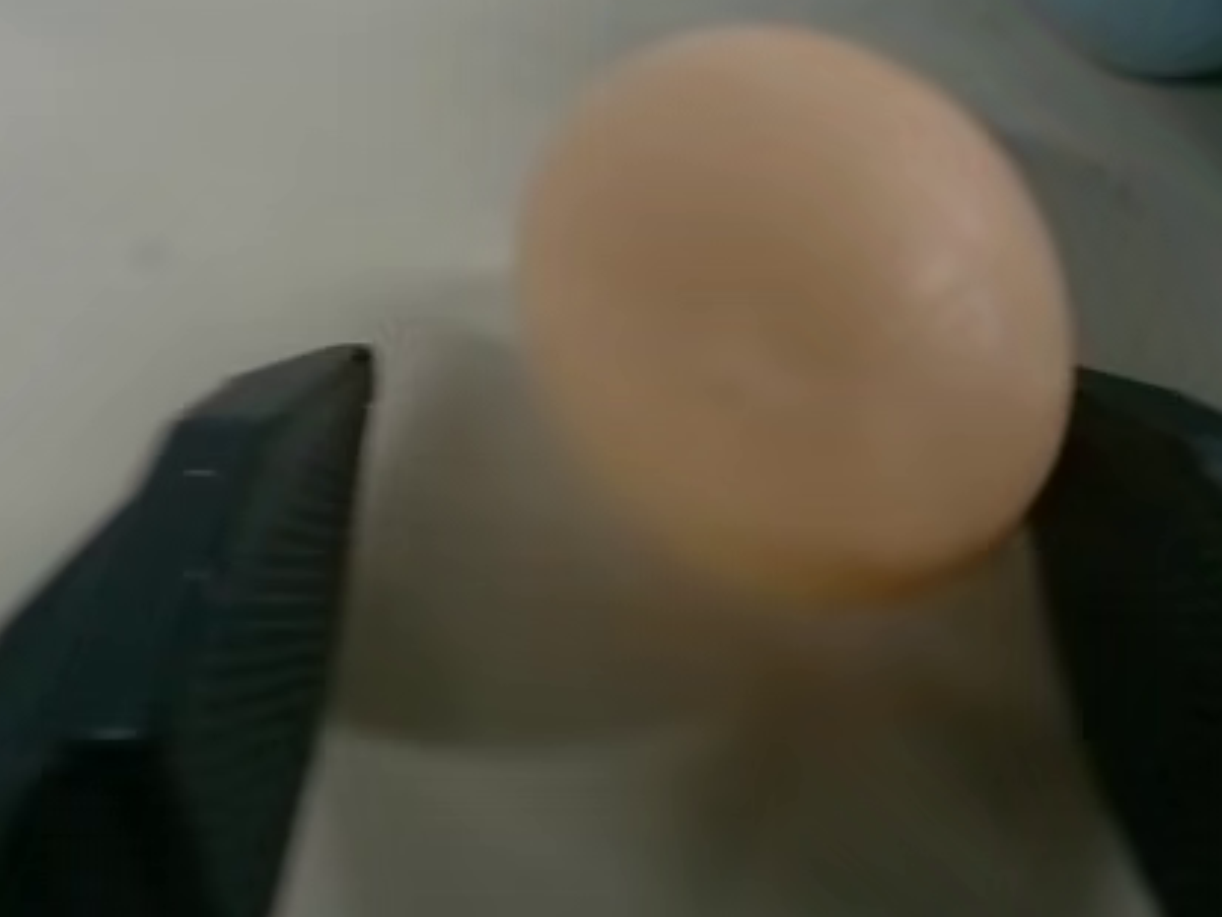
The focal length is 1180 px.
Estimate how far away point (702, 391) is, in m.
0.081
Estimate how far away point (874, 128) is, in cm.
8.3
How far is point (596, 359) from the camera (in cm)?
8.5
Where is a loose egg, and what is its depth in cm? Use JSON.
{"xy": [803, 300], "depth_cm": 7.9}
